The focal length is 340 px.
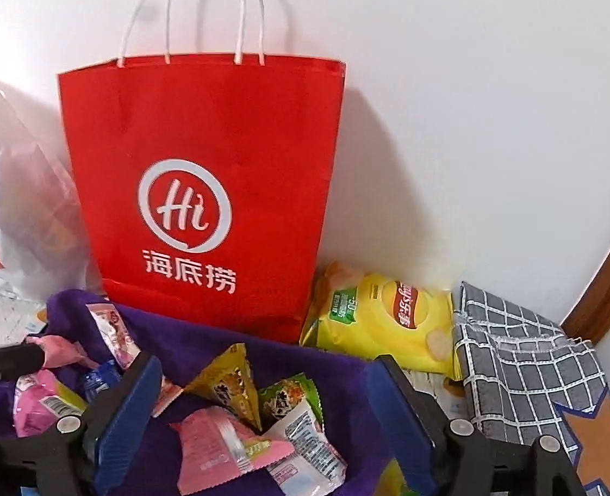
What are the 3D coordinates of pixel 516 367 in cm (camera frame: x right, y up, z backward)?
(26.5, -13.8, -33.3)

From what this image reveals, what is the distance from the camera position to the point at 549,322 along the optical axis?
0.410m

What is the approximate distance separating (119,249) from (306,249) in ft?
0.597

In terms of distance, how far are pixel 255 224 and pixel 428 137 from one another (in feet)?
0.647

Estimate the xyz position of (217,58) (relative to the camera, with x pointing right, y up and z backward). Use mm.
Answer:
(-75, 175, -264)

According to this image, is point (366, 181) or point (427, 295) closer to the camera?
point (366, 181)

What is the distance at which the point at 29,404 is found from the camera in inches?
6.53

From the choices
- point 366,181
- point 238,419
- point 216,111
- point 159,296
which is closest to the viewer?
point 216,111

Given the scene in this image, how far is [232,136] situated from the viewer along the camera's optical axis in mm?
214

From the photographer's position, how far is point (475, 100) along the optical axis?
27.9cm

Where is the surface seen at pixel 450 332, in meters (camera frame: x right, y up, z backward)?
(0.169, -0.092, -0.349)

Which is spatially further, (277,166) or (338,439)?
(338,439)

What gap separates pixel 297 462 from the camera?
20.8 cm

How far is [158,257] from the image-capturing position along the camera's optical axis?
0.939 ft

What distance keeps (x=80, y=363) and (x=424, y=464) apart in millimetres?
319

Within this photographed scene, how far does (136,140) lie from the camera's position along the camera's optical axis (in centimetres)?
22.2

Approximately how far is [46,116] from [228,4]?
0.267 meters

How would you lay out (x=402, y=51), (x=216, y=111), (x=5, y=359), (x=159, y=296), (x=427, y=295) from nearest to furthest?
(x=5, y=359), (x=216, y=111), (x=402, y=51), (x=159, y=296), (x=427, y=295)

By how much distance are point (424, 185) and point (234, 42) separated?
0.784 feet

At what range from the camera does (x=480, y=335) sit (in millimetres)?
324

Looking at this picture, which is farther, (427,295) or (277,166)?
(427,295)

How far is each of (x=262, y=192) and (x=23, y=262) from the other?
0.277 meters

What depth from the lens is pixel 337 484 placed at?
0.203 m
